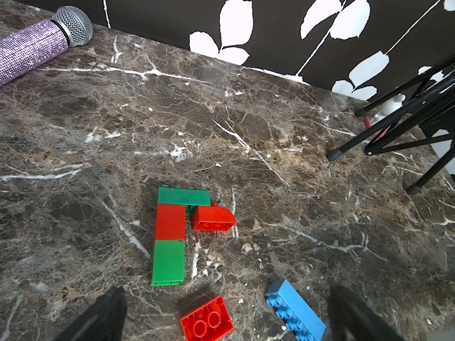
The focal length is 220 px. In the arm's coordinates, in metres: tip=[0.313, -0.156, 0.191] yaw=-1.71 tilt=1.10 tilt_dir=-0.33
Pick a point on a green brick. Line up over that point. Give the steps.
Green brick: at (170, 248)
Where the gripper would land: (164, 318)
Error right in the picture ~ -0.008 m (as if seen from straight overhead; perspective puts the point's pixel right of the landing spot)
Error up in the picture ~ 0.056 m
Picture right, in the arm's axes = (cos(yaw), sin(yaw)) = (cos(-1.71), sin(-1.71)) = (-0.139, -0.990)
Picture up, in the arm's axes = (-sin(yaw), cos(yaw)) = (0.990, -0.139)
Move = error right * picture right + error up * picture up = -0.008 * (-0.139, -0.990) + 0.056 * (0.990, -0.139) = (0.057, 0.000) m
New position = tip + move = (0.313, -0.156) + (0.057, 0.000) = (0.370, -0.156) m
Distance to move = sqrt(0.057**2 + 0.000**2) = 0.057 m
Already lined up (within 0.02 m)? 0.057 >= 0.02, so no
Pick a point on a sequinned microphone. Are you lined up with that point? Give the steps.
Sequinned microphone: at (74, 31)
Where the gripper would land: (164, 318)
Error right in the picture ~ -0.188 m
Error up in the picture ~ 0.339 m
Picture right, in the arm's axes = (cos(yaw), sin(yaw)) = (cos(-1.71), sin(-1.71)) = (-0.139, -0.990)
Picture up, in the arm's axes = (-sin(yaw), cos(yaw)) = (0.990, -0.139)
Move = error right * picture right + error up * picture up = -0.188 * (-0.139, -0.990) + 0.339 * (0.990, -0.139) = (0.362, 0.139) m
New position = tip + move = (0.313, -0.156) + (0.362, 0.139) = (0.675, -0.017) m
Distance to move = sqrt(0.362**2 + 0.139**2) = 0.388 m
Lined up (within 0.02 m)? 0.388 >= 0.02, so no
